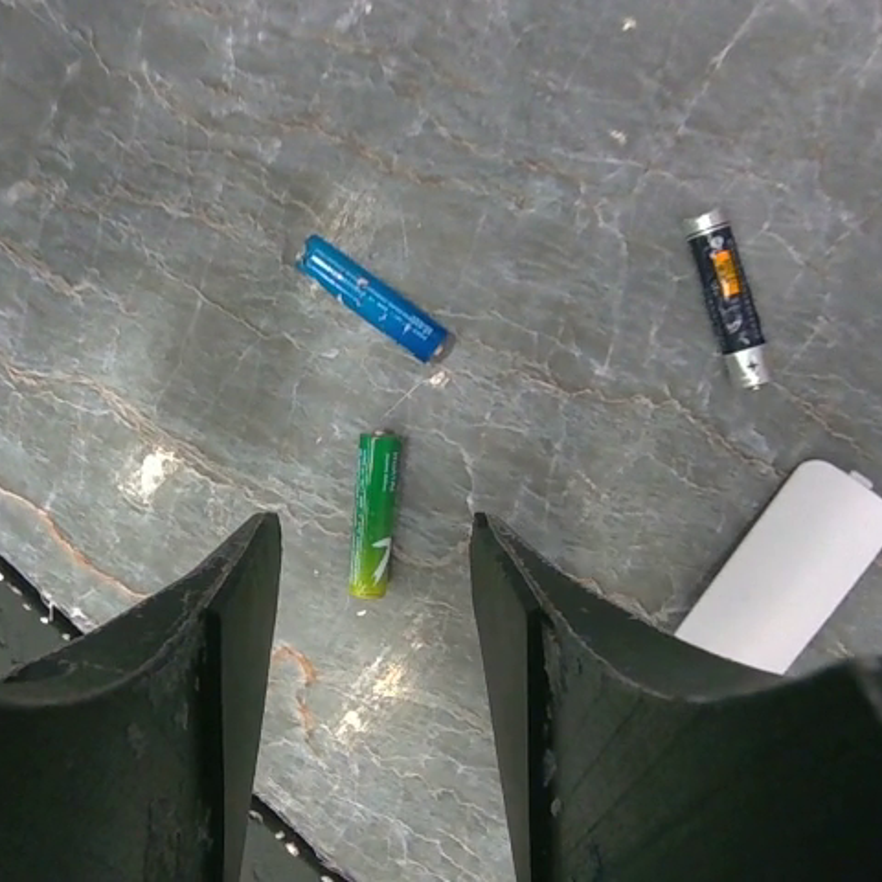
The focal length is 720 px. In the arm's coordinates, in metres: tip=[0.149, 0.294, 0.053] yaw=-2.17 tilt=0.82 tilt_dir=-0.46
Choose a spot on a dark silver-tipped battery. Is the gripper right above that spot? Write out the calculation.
Dark silver-tipped battery: pixel (730, 307)
Where the gripper would land: (393, 503)
Error right in the picture: about 0.080 m
Error up in the picture: about 0.047 m
Picture right, in the arm's axes = (cos(yaw), sin(yaw)) = (cos(-2.17), sin(-2.17)) = (-0.564, -0.826)
Picture up, in the arm's axes = (-sin(yaw), cos(yaw)) = (0.826, -0.564)
Move = error right * picture right + error up * picture up = 0.080 * (-0.564, -0.826) + 0.047 * (0.826, -0.564) = (-0.006, -0.093) m
Target = tip + move = (0.149, 0.294) + (-0.006, -0.093) = (0.143, 0.201) m
Distance to move = sqrt((-0.006)^2 + (-0.093)^2) = 0.093 m
Lined up (within 0.02 m)? 0.093 >= 0.02, so no
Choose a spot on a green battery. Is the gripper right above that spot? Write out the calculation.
Green battery: pixel (379, 449)
Where the gripper would land: (393, 503)
Error right in the picture: about -0.002 m
Error up in the picture: about 0.014 m
Picture right, in the arm's axes = (cos(yaw), sin(yaw)) = (cos(-2.17), sin(-2.17)) = (-0.564, -0.826)
Picture up, in the arm's axes = (-sin(yaw), cos(yaw)) = (0.826, -0.564)
Move = error right * picture right + error up * picture up = -0.002 * (-0.564, -0.826) + 0.014 * (0.826, -0.564) = (0.013, -0.006) m
Target = tip + move = (0.149, 0.294) + (0.013, -0.006) = (0.162, 0.288) m
Distance to move = sqrt(0.013^2 + (-0.006)^2) = 0.014 m
Lined up (within 0.02 m)? 0.014 < 0.02, so yes
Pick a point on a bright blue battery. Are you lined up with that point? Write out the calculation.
Bright blue battery: pixel (326, 265)
Where the gripper would land: (393, 503)
Error right in the picture: about -0.015 m
Error up in the picture: about 0.060 m
Picture right, in the arm's axes = (cos(yaw), sin(yaw)) = (cos(-2.17), sin(-2.17)) = (-0.564, -0.826)
Picture up, in the arm's axes = (-sin(yaw), cos(yaw)) = (0.826, -0.564)
Move = error right * picture right + error up * picture up = -0.015 * (-0.564, -0.826) + 0.060 * (0.826, -0.564) = (0.058, -0.021) m
Target = tip + move = (0.149, 0.294) + (0.058, -0.021) = (0.207, 0.273) m
Distance to move = sqrt(0.058^2 + (-0.021)^2) = 0.062 m
Lined up (within 0.02 m)? 0.062 >= 0.02, so no
